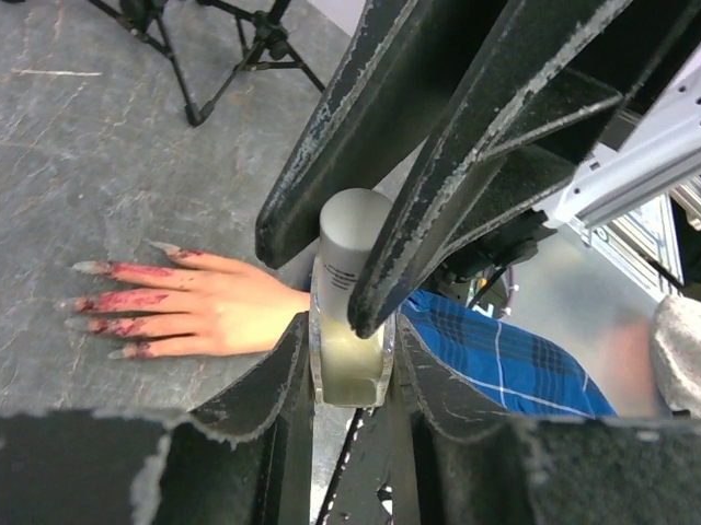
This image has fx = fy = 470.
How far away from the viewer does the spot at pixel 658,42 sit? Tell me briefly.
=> 9.6 centimeters from the camera.
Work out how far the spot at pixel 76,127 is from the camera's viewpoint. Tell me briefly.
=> Close to 41.5 centimeters.
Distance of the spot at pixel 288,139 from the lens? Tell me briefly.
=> It's 54.3 centimeters away.
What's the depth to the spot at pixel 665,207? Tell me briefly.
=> Looks like 109.1 centimeters.
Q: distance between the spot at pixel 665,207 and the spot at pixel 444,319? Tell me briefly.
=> I get 90.0 centimeters.
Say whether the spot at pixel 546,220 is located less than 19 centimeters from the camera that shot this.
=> no
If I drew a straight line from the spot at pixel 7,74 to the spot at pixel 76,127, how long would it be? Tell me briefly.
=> Around 6.6 centimeters, point to point.
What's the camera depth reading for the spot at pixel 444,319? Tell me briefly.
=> The depth is 49.2 centimeters.
